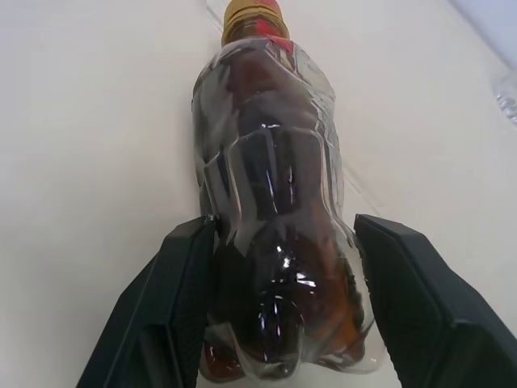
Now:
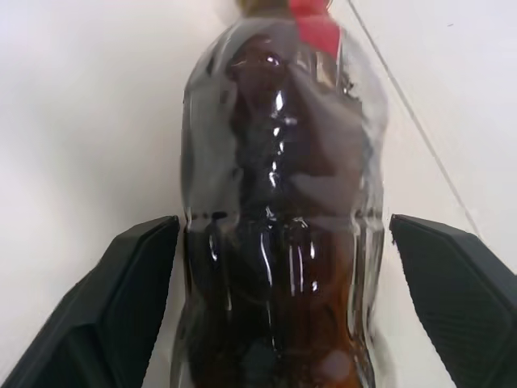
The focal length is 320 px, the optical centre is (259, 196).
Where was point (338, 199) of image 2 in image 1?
moved
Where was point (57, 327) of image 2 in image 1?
on the gripper
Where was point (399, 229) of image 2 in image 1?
on the gripper
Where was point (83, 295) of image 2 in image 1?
on the gripper
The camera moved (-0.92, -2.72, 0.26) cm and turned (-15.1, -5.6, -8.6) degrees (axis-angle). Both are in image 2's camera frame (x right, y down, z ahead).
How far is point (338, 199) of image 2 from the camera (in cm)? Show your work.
In image 1: it moved, so can't triangulate
Estimated depth ≈ 8.1 cm
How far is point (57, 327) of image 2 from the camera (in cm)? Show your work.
In image 1: it moves with the camera, so can't triangulate
Estimated depth ≈ 5.7 cm
